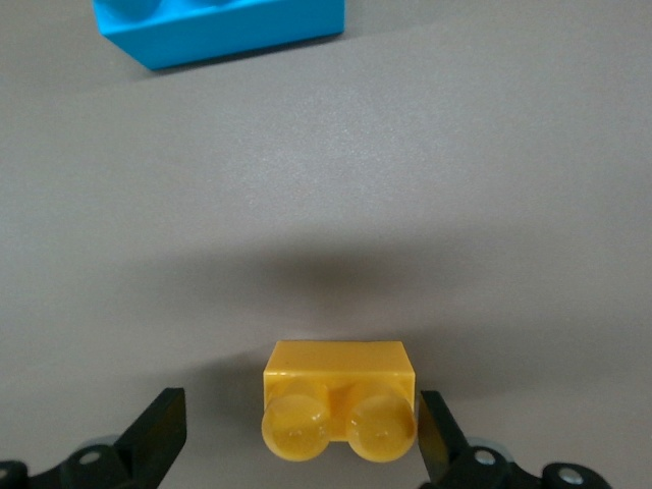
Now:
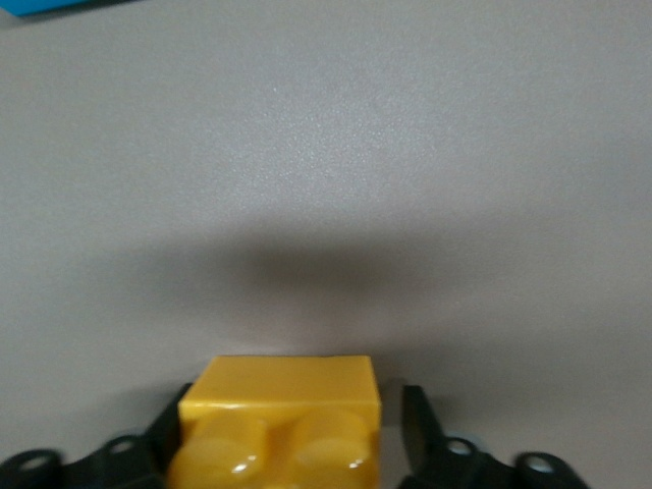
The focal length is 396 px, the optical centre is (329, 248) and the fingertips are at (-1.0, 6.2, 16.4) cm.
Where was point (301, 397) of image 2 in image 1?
[353, 369]
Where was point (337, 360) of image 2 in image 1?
[377, 344]
